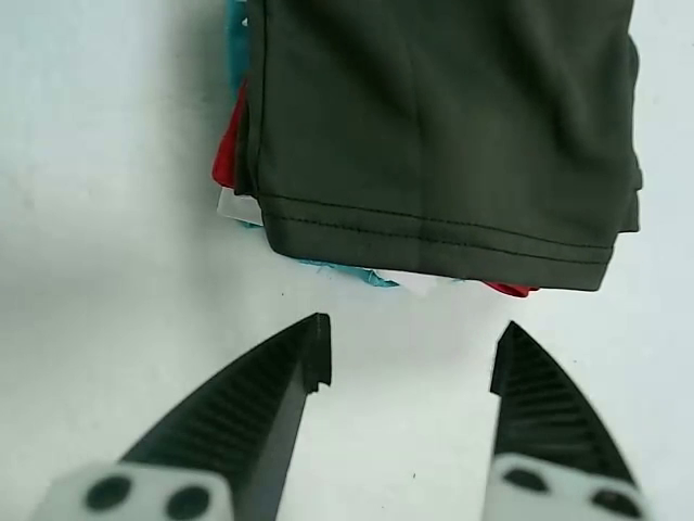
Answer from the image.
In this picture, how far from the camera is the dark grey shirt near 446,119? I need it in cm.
Around 15.0 cm
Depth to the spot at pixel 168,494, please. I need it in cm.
Around 7.1 cm
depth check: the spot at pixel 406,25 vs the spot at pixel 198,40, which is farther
The spot at pixel 198,40
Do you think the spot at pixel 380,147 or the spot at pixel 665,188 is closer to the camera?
The spot at pixel 380,147
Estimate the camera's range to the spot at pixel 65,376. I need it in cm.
Around 21.1 cm
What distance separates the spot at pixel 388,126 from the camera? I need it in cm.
Around 15.0 cm
